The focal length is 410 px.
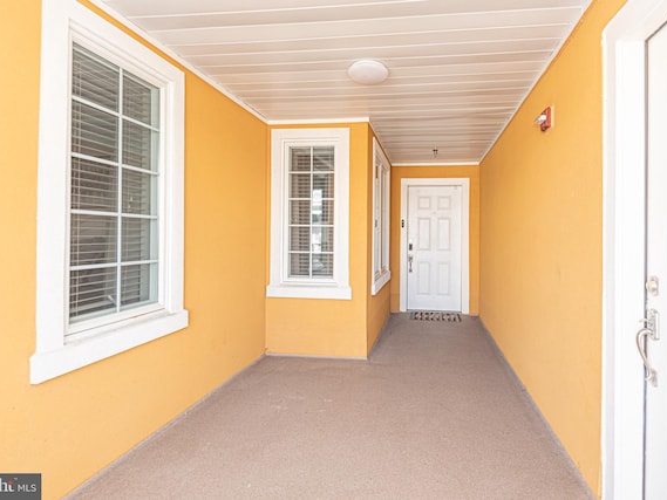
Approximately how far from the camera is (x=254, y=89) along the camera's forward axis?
3.09 meters

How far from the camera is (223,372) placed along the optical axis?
3127mm

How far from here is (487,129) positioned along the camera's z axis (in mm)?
4036

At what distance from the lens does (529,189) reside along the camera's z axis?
2918mm

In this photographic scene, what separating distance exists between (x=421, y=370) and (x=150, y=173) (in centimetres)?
266

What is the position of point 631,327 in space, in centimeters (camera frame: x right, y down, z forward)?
(115, 30, 157)

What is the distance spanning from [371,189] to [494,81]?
152 centimetres

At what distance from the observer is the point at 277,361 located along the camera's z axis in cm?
381

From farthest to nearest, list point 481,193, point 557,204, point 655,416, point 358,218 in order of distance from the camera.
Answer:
point 481,193 → point 358,218 → point 557,204 → point 655,416

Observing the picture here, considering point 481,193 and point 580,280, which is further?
point 481,193

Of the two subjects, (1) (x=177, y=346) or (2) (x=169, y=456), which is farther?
(1) (x=177, y=346)

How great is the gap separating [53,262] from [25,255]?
0.12 meters

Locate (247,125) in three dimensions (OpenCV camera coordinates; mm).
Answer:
(-733, -1065, 3507)

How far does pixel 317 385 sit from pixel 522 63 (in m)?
2.65

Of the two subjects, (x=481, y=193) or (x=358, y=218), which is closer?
(x=358, y=218)

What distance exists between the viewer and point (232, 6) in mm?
1968

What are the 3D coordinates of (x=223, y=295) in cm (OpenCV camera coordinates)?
(-84, 35, 311)

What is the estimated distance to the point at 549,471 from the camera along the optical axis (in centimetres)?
201

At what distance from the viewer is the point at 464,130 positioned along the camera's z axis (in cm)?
411

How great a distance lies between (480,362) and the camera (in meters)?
3.82

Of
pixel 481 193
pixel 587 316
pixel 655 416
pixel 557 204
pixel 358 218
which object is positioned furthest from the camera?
pixel 481 193

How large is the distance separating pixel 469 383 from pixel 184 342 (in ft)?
7.19

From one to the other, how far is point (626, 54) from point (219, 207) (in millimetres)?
2504
